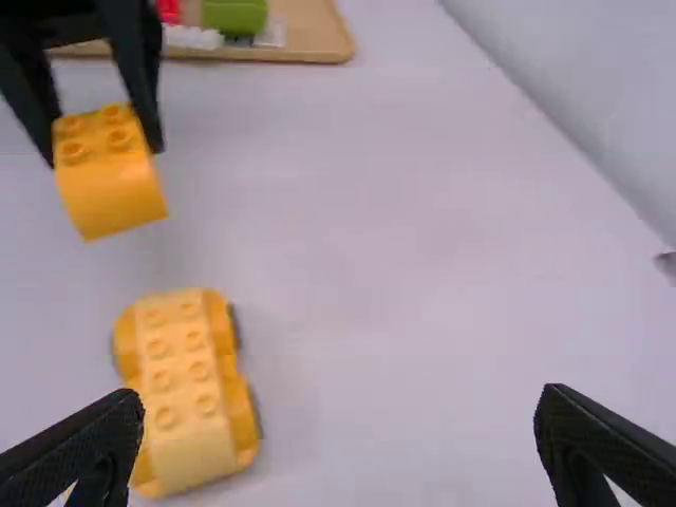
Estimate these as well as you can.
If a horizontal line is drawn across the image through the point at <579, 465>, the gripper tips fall above it.
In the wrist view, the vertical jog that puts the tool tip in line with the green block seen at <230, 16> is 110 mm up.
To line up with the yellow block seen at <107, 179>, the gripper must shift left.
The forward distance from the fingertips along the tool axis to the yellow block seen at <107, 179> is 74 mm.
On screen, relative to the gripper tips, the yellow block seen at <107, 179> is higher.
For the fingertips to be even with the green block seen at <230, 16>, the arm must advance 388 mm.
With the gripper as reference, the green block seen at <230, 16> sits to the left.
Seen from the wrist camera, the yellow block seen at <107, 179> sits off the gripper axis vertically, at 34 mm up.
